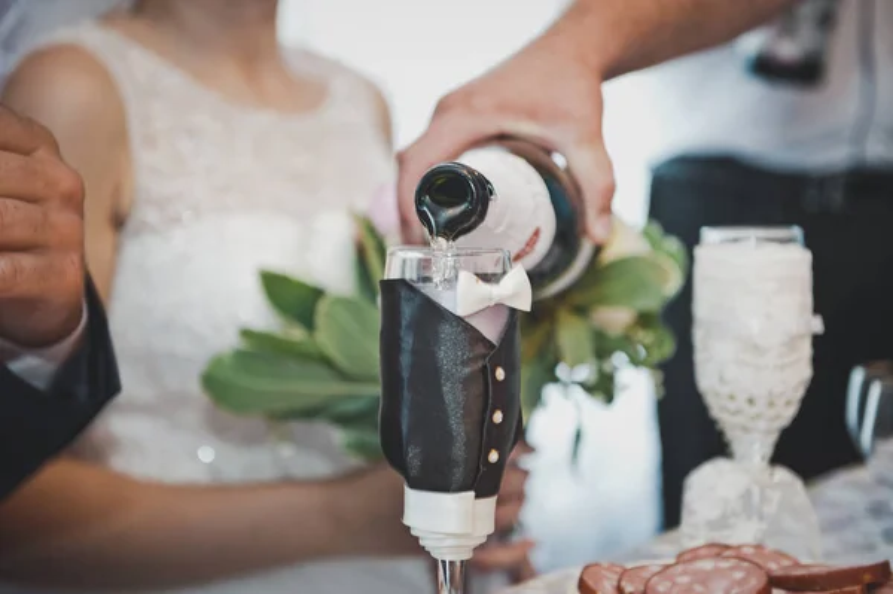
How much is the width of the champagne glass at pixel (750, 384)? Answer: 70 mm
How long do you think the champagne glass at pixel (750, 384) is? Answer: 197 mm
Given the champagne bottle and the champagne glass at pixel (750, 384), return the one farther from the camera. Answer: the champagne glass
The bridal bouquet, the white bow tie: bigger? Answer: the bridal bouquet
